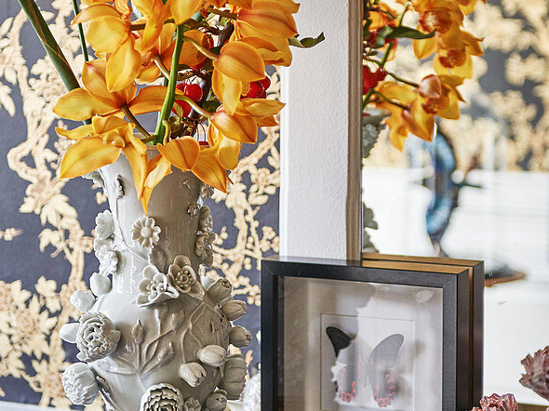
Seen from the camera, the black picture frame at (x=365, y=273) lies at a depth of 159.8cm.
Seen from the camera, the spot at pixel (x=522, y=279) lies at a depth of 161.6cm.
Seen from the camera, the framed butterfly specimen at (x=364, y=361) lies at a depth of 162.2cm.
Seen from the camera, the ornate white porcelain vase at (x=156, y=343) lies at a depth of 146.7cm.
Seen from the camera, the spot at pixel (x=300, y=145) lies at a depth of 170.6cm.
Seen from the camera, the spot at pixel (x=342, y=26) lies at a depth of 167.9cm.
